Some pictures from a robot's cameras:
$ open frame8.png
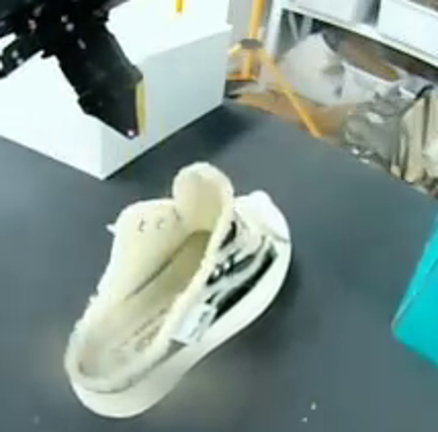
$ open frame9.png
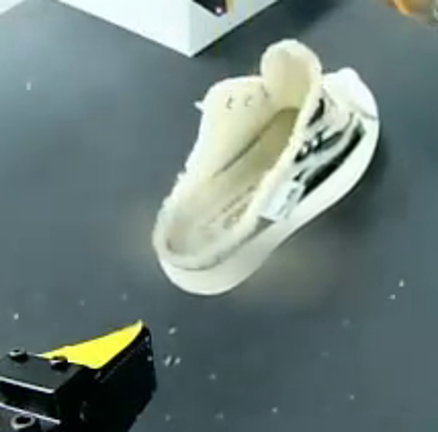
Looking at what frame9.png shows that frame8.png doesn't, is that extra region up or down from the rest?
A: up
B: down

B

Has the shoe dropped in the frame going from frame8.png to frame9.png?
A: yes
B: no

B

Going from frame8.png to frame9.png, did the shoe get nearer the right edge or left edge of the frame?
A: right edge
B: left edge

A

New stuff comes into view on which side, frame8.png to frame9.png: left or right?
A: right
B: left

B

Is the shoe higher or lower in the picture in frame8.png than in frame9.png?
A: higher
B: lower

B

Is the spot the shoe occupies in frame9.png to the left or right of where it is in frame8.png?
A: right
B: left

A

